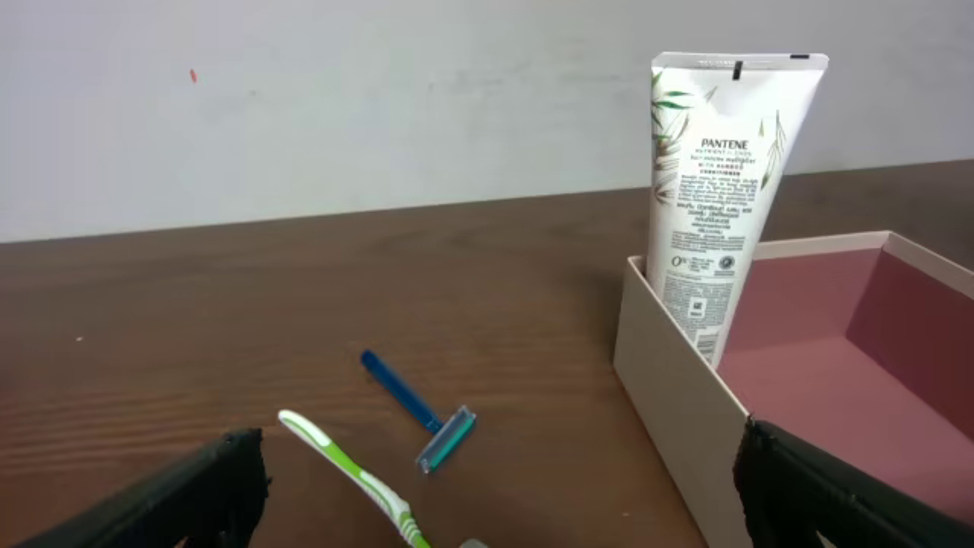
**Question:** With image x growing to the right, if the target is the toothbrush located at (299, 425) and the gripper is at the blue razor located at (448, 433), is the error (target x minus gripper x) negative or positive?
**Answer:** negative

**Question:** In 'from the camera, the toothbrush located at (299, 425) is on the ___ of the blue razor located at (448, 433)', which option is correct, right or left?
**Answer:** left

